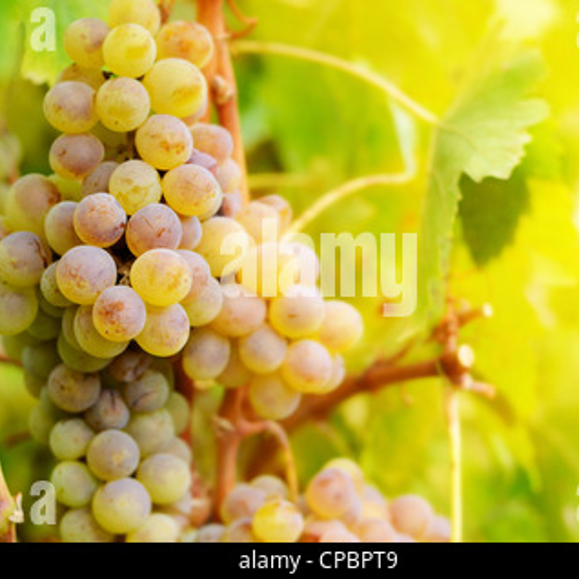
### Could you estimate how far the grape bunch at pixel column 325, row 512 is from the camera? Measure in centimetres. Round it. Number only.
44

### Tell me which of the spot at column 552, row 215 and the green grape at pixel column 175, row 88 is more distant from the lens.
spot at column 552, row 215

### Work out how far the spot at column 132, row 428 is from the camera's viewpoint. Measure in centimetres. Round it. Number only.
42

### The spot at column 263, row 365 is how far from the camera? Measure in centimetres. Round it. Number only.
42

### Depth reading at the spot at column 465, row 137? Measure in centimetres. Round it. Number only.
47

### Estimate the distance that separates the grape bunch at pixel column 325, row 512 and the green grape at pixel column 175, row 88. Measure in centimetres. Round it. Number only.
14

### Tell me how far it is between the spot at column 132, row 428 and the spot at column 552, row 215. Measure in centimetres. Round it. Number only.
18

